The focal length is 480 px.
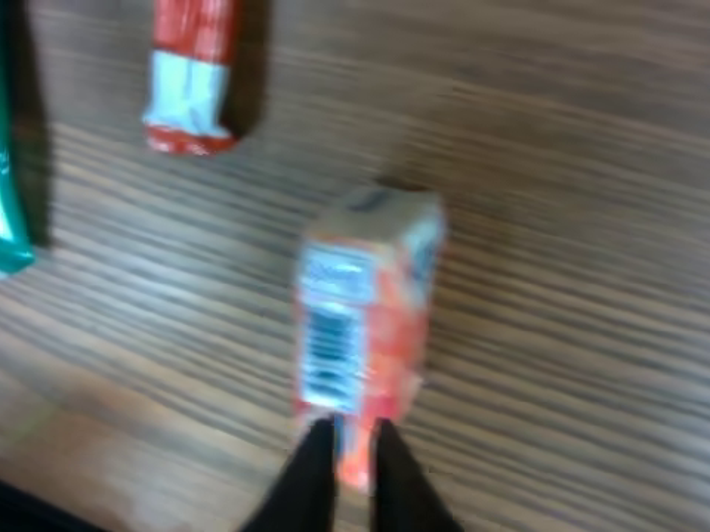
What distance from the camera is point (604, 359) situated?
0.15m

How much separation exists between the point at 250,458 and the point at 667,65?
0.695 feet

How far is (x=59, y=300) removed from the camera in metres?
0.22

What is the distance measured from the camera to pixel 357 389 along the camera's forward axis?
4.72 inches

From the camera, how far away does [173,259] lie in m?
0.19

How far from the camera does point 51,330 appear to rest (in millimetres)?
227

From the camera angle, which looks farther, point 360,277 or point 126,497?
point 126,497

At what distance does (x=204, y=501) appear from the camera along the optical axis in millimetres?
239

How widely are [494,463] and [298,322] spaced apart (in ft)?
0.30

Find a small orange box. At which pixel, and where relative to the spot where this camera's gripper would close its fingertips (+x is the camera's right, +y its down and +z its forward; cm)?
(366,312), offset (0.3, -2.4, 1.6)

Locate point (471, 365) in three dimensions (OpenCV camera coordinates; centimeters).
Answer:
(4.0, 3.5, 16.7)

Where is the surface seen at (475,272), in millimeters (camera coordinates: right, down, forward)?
(39, 2, 155)

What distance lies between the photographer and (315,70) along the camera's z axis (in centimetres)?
14.6

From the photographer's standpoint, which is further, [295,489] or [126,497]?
[126,497]

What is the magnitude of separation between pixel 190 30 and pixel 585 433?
18.1 centimetres

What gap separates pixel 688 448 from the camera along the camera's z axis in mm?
155

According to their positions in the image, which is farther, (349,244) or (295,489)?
(349,244)

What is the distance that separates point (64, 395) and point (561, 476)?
23.4 cm
